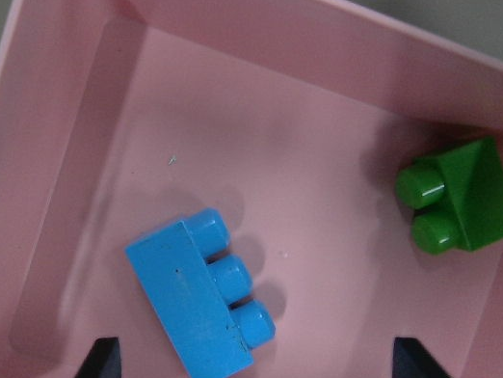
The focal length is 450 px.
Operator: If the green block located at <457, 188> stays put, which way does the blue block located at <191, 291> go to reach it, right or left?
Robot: right
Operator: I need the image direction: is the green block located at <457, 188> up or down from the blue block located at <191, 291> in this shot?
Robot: up
